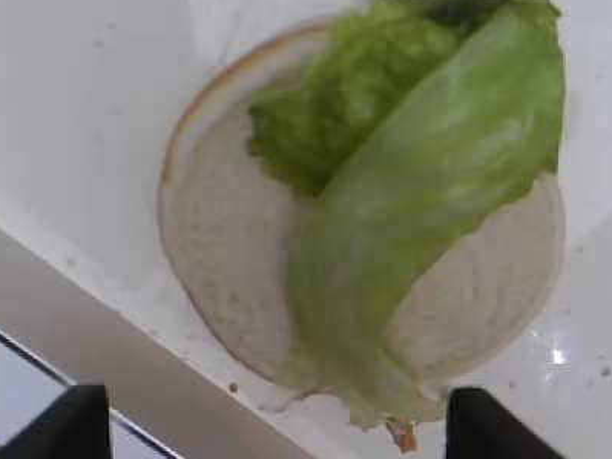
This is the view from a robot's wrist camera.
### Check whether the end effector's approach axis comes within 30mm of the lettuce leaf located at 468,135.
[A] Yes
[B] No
B

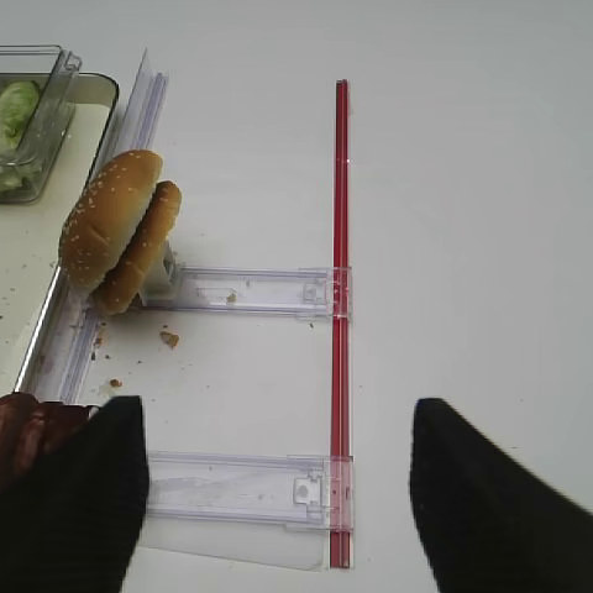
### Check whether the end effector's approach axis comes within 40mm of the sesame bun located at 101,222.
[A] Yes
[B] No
B

